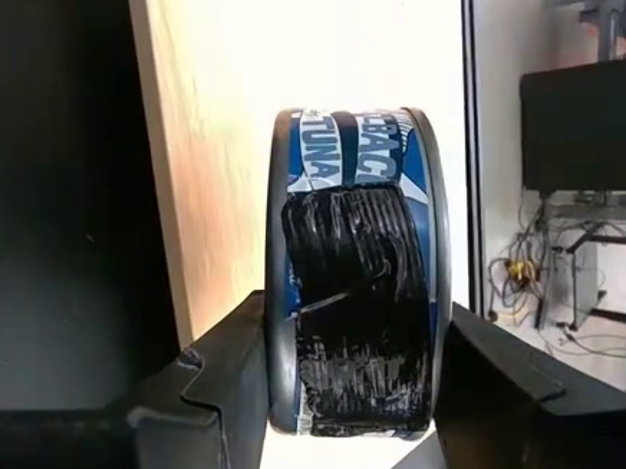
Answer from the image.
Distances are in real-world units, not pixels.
line length the point at (280, 405) to the point at (254, 99) ... 12 cm
the point at (510, 309) z-depth ... 255 cm
viewer distance to the point at (125, 211) ... 19 cm
camera depth of the point at (280, 405) ... 9 cm
depth to the point at (236, 313) ... 9 cm
the point at (616, 245) depth estimate ... 297 cm
distance from the point at (510, 309) to the point at (236, 313) ... 271 cm
viewer distance to the point at (254, 99) ... 18 cm
